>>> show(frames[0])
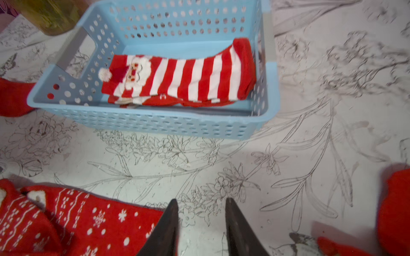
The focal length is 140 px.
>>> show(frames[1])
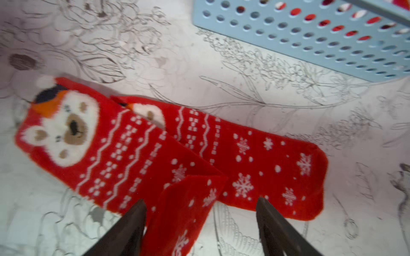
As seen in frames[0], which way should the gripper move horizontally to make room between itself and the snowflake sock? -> right
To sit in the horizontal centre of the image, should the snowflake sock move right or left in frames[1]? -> right
